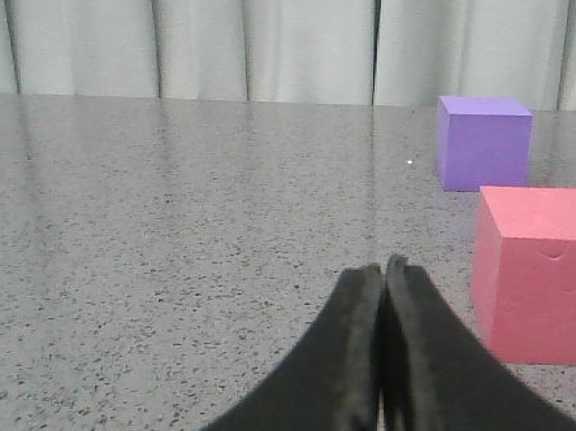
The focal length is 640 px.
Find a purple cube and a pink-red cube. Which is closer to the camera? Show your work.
Purple cube: at (483, 144), depth ≈ 46.2 cm
Pink-red cube: at (558, 255), depth ≈ 26.1 cm
Compare the depths: 26.1 < 46.2
Closer: pink-red cube
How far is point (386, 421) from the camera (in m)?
0.100
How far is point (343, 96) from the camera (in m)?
0.731
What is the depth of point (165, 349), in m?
0.278
